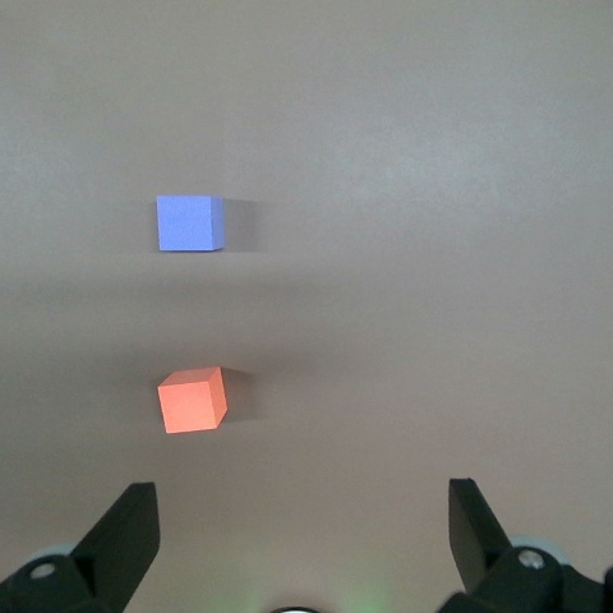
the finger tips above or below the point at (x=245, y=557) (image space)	Above.
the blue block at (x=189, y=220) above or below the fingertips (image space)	Above.
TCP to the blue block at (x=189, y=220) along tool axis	0.402 m.
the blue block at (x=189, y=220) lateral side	Left.
